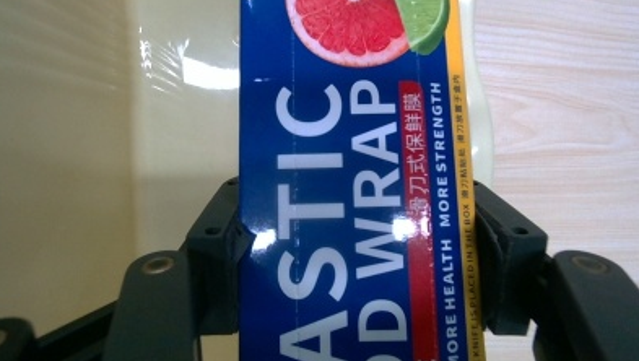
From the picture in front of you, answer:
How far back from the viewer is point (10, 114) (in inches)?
4.93

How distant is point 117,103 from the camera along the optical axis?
0.210 metres

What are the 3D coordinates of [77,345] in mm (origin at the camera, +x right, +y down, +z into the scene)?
(-44, 30, 63)

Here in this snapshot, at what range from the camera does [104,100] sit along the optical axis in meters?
0.195

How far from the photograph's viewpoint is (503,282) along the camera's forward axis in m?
0.075

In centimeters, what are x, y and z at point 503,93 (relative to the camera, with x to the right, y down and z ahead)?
(14.1, -6.7, 27.2)

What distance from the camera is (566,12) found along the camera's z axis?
10.66 inches

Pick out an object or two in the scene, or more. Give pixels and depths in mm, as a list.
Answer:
- plastic wrap box (352, 195): 81 mm

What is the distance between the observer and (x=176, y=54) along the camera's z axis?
227 mm

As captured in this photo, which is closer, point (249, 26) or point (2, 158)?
point (249, 26)

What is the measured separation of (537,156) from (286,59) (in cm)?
27.3

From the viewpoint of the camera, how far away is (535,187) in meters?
0.290

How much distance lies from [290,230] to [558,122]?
29.1cm

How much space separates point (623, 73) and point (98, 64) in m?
0.381

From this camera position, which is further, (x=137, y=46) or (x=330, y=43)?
(x=137, y=46)

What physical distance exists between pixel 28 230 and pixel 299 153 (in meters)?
0.123

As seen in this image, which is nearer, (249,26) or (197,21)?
(249,26)

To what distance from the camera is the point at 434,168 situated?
0.082 meters
